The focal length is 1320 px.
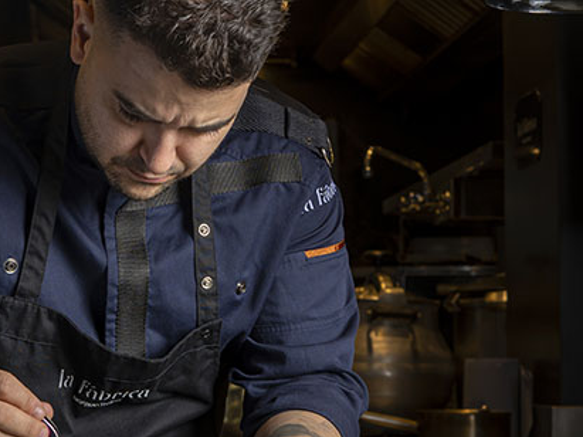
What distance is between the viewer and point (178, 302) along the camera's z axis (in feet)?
5.44

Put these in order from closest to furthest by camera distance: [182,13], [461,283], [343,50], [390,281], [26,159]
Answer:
1. [182,13]
2. [26,159]
3. [390,281]
4. [461,283]
5. [343,50]

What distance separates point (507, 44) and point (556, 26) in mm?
378

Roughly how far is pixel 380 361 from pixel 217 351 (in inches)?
67.2

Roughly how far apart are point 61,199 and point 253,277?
0.27 m

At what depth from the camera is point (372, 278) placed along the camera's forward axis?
160 inches

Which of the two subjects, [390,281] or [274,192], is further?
[390,281]

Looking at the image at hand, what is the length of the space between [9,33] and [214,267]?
207 inches

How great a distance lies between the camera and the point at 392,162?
7460 mm

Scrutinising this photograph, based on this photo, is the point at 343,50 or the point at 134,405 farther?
the point at 343,50

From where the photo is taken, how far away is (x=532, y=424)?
304cm

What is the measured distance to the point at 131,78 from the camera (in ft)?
4.63

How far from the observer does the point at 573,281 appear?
9.72 feet

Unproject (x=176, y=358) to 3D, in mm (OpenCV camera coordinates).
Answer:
(-144, 176, 1651)

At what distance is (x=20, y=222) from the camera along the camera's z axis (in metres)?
1.61

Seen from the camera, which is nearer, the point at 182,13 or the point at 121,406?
the point at 182,13

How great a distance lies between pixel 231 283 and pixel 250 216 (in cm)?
9

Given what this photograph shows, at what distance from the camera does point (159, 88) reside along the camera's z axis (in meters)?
1.39

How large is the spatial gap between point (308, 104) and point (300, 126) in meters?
5.59

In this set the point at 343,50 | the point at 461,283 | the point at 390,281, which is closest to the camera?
the point at 390,281

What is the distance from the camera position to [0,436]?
4.03 ft

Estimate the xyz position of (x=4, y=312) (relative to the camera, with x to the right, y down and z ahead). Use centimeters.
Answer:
(-35, 11, 157)

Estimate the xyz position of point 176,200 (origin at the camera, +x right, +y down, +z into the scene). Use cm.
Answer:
(-15, -2, 167)
